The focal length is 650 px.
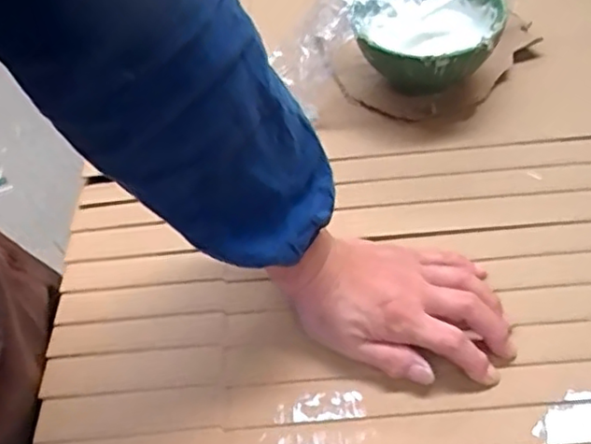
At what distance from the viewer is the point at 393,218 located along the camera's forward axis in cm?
52.5

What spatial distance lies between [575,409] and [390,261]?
0.155 meters

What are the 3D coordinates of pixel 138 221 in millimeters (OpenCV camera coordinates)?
(-131, -1, 546)

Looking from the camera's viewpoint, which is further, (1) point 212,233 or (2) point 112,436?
(2) point 112,436

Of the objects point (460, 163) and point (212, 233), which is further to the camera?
point (460, 163)

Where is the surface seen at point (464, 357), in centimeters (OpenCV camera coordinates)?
(11.1, 8.9, 42.7)

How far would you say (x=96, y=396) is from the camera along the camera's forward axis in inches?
18.59

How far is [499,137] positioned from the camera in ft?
1.848

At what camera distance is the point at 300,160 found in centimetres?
39.6

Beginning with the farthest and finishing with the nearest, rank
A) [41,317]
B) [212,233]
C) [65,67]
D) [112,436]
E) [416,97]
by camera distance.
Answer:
1. [416,97]
2. [41,317]
3. [112,436]
4. [212,233]
5. [65,67]

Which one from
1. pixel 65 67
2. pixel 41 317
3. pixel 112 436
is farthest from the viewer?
pixel 41 317

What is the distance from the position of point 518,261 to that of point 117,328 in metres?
0.311

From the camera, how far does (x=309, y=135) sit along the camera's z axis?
15.82 inches

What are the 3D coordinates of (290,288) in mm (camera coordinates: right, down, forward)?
(-3, 46, 451)

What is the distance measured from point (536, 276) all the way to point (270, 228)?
0.721 feet

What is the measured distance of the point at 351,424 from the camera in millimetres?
432

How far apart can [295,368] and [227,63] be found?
225 mm

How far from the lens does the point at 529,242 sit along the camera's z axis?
1.642 ft

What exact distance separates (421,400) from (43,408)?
0.265m

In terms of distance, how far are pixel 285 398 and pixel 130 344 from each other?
128mm

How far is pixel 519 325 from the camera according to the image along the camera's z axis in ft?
1.511

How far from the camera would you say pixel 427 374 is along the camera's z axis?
427 mm

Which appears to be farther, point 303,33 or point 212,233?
point 303,33
